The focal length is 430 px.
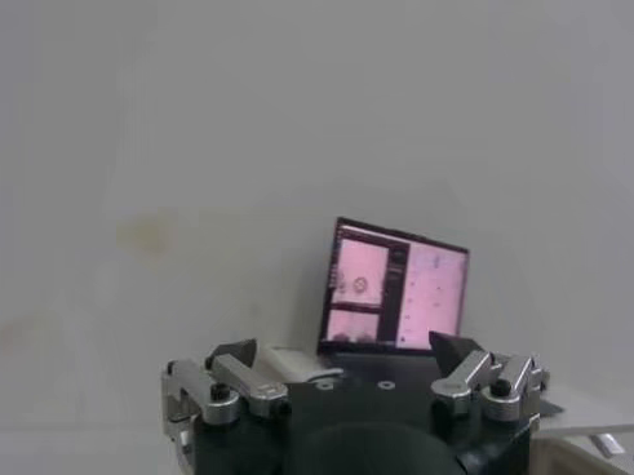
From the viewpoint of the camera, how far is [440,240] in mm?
995

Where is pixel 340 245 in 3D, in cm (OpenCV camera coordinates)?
(4.3, 1.6, 78.5)

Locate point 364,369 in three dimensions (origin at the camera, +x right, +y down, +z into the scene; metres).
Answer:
(0.082, 0.228, 0.726)

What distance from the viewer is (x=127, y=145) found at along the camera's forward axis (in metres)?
0.70

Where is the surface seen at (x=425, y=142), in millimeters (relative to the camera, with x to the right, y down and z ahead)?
(247, -215, 966)

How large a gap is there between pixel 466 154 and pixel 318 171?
404mm

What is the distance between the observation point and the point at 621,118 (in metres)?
1.29

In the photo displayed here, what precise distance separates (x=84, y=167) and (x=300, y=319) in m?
0.46

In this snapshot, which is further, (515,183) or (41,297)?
(515,183)

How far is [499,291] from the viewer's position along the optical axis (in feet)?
3.56

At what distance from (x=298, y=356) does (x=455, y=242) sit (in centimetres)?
49.6

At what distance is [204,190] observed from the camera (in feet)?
2.47

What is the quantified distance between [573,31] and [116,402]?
4.708 ft

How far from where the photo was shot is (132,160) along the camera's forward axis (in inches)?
27.60

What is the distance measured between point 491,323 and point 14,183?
40.97 inches

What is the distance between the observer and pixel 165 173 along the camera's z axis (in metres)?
0.72

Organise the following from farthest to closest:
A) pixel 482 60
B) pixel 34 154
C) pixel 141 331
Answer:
pixel 482 60, pixel 141 331, pixel 34 154

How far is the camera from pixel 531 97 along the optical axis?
111.0 centimetres

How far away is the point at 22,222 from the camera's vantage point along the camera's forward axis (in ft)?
2.09

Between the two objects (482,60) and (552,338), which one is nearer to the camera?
(482,60)

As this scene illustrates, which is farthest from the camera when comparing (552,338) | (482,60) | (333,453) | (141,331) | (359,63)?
(552,338)

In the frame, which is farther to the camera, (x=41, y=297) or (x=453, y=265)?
(x=453, y=265)

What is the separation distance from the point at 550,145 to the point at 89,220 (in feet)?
3.70
